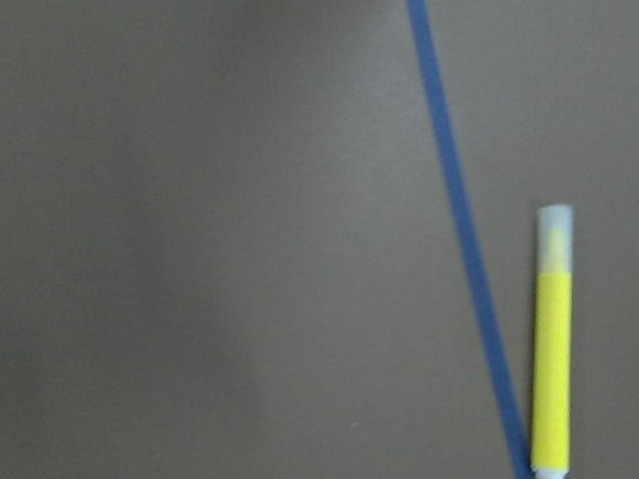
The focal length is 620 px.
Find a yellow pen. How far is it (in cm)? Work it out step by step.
Pixel: (552, 342)
Edge pixels: (534, 344), (569, 344)
Size in pixels = 569 - 534 = 35 px
Real size ≈ 1.6 cm
Distance = focal length * real size / size in pixels = 620 * 1.6 / 35 = 28.3 cm
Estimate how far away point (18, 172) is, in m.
0.265
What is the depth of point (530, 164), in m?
0.317
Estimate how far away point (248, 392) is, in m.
0.270
